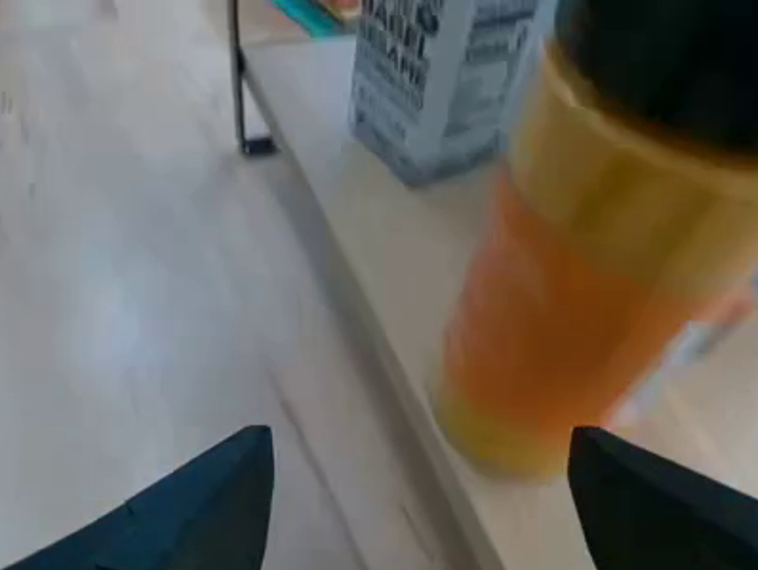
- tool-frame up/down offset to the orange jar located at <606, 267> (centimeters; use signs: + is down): -3.5
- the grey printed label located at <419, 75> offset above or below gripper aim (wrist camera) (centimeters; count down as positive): -6.6
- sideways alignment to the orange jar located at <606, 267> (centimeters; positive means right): 2.5
